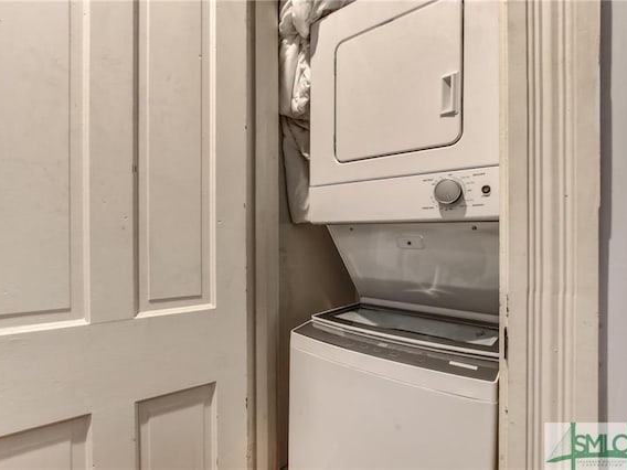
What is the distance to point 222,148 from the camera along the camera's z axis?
1115 mm

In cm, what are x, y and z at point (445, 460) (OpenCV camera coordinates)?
(29, 50, 79)

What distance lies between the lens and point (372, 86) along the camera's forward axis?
1.04 m

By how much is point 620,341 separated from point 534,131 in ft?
0.87

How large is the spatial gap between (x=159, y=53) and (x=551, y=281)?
42.0 inches

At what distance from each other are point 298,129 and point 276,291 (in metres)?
0.61

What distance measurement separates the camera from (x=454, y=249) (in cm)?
102

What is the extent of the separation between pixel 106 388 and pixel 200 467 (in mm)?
405

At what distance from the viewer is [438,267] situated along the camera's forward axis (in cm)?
107

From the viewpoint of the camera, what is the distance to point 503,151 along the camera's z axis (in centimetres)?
50

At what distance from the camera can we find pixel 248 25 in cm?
119

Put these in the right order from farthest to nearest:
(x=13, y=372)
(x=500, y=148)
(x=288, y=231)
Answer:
(x=288, y=231), (x=13, y=372), (x=500, y=148)

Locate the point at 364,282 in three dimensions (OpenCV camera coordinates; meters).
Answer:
(0.18, 0.17, 1.30)

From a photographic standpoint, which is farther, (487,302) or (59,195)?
(487,302)

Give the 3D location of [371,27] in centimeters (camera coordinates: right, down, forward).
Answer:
(17, -61, 105)

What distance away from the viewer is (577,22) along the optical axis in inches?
16.7

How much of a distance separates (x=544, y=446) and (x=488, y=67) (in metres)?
0.76

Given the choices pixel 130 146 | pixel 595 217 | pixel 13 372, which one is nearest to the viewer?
pixel 595 217

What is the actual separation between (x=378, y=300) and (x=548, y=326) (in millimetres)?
860

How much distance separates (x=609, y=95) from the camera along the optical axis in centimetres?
42

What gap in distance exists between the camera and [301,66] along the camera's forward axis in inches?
50.1

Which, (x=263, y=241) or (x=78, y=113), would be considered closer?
(x=78, y=113)

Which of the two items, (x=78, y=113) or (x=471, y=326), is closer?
(x=78, y=113)
